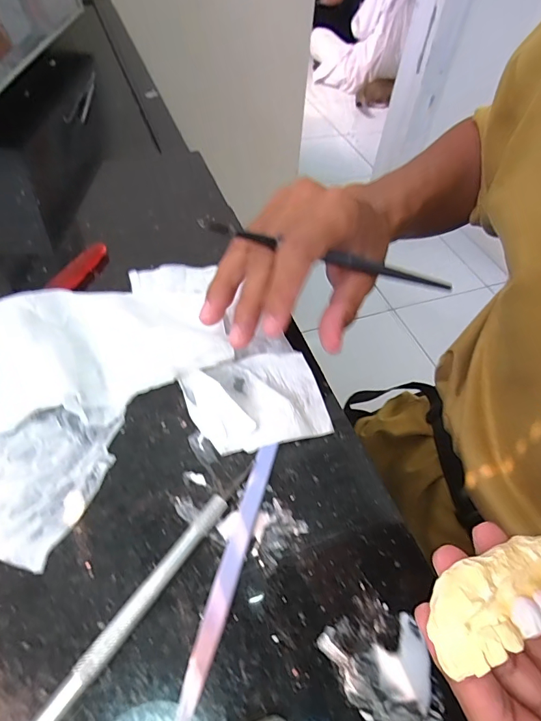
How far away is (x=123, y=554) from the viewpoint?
19.6 cm

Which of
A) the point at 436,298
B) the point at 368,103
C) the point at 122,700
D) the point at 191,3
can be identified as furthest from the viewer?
the point at 368,103

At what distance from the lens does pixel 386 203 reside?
30.8cm

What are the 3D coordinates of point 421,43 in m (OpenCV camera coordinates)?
(0.429, -0.895, 1.206)

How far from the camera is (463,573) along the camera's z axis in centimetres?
13.2

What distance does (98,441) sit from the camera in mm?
231

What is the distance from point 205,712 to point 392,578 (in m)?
0.10

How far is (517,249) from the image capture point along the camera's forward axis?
0.26m

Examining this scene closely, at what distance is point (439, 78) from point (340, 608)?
4.997ft

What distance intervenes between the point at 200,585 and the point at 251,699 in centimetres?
4.9

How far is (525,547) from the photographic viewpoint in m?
0.14

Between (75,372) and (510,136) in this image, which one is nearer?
(75,372)

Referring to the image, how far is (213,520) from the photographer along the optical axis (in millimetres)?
203

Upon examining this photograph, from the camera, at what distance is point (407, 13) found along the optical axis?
222.5 centimetres

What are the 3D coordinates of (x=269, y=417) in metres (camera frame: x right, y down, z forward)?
(-0.001, 0.033, 0.236)

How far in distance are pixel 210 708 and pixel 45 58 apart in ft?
2.46

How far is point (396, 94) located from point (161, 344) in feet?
4.70

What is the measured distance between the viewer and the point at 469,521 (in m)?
0.33

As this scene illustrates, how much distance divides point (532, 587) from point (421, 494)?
0.25 metres

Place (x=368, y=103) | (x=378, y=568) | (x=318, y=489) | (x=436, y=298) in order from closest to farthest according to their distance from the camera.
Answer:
(x=378, y=568)
(x=318, y=489)
(x=436, y=298)
(x=368, y=103)

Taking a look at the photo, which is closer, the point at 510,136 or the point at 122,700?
the point at 122,700

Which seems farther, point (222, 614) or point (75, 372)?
point (75, 372)

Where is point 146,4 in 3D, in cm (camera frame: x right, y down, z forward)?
(-31.3, -89.6, 110.5)
